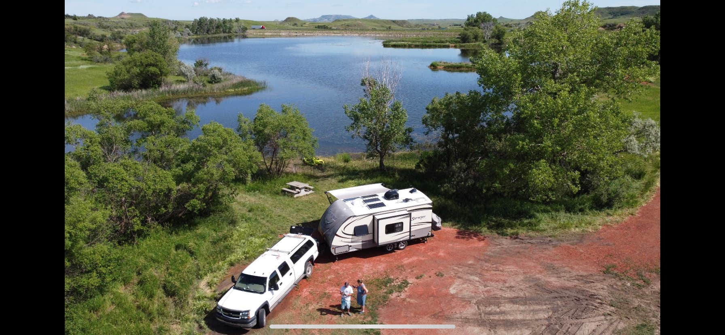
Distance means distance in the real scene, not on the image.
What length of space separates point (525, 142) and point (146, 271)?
18070 millimetres

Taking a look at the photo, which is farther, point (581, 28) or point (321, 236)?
point (581, 28)

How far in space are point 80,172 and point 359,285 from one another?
11.2 metres

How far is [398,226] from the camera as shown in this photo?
18453mm

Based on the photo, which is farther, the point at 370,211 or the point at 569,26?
the point at 569,26

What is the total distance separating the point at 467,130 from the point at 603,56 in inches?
328

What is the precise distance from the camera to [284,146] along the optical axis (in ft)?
92.0

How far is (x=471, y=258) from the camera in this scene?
18203mm

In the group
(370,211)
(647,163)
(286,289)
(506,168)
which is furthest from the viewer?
(647,163)

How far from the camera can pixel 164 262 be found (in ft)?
57.0

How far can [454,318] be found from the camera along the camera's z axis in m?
14.1

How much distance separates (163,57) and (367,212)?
223ft

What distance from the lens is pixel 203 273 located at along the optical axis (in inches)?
668

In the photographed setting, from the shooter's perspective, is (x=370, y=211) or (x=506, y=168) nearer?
(x=370, y=211)

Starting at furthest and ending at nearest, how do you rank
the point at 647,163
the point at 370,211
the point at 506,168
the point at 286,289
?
the point at 647,163, the point at 506,168, the point at 370,211, the point at 286,289

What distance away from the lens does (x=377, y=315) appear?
1434cm

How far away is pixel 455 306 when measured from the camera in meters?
14.7

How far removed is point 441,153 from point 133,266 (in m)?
20.1

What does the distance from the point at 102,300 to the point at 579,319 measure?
53.6ft

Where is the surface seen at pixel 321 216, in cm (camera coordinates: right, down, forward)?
(-205, 248, 2111)

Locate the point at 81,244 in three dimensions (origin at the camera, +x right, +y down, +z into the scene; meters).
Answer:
(-9.56, 2.64, 14.27)

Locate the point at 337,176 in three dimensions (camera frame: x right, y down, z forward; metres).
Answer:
(-1.81, 0.66, 30.42)

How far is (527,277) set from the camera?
54.0ft
